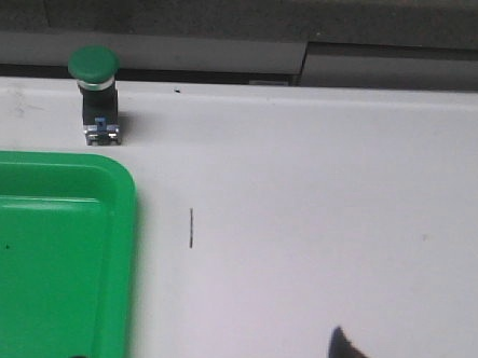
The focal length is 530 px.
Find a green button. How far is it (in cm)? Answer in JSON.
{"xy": [94, 64], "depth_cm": 40.5}
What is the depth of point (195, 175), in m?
0.448
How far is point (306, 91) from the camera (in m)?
0.511
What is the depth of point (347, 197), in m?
0.444
